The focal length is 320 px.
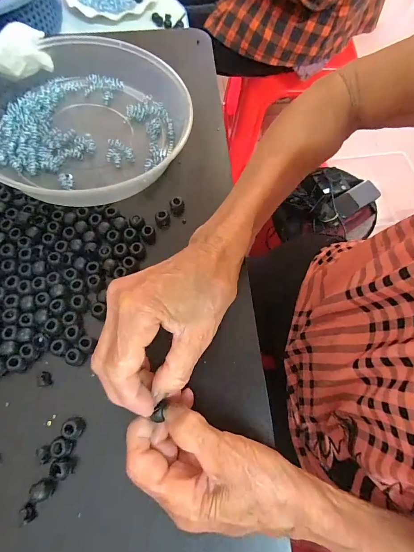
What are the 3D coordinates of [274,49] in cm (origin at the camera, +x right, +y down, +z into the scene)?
(15.6, -52.8, 72.6)

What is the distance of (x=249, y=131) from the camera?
977 millimetres

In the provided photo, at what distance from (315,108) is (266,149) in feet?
0.19

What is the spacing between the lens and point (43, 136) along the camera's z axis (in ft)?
1.11

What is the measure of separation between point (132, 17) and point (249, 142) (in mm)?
503

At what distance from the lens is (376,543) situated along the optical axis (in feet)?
0.72

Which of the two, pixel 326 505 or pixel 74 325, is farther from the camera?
pixel 74 325

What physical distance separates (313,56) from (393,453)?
32.74 inches

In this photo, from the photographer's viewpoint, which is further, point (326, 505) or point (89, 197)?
point (89, 197)

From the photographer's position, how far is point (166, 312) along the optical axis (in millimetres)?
194

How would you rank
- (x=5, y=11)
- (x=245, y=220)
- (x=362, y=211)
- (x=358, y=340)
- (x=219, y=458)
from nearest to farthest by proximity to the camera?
1. (x=219, y=458)
2. (x=245, y=220)
3. (x=358, y=340)
4. (x=5, y=11)
5. (x=362, y=211)

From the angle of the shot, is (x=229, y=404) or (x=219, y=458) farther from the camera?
(x=229, y=404)

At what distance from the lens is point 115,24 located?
59.0 cm

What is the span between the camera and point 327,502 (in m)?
0.21

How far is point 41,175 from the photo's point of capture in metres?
0.33

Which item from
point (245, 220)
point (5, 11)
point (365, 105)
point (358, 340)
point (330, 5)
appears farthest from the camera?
point (330, 5)

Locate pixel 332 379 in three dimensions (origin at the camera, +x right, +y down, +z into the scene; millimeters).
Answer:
(122, 100, 314)

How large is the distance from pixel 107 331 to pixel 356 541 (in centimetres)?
21.1

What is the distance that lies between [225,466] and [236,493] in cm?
1.6

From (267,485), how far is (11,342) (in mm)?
231

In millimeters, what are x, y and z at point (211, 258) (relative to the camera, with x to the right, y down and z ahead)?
(2, -12, 214)

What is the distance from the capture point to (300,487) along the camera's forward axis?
0.20 metres

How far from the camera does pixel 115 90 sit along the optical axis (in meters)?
0.38
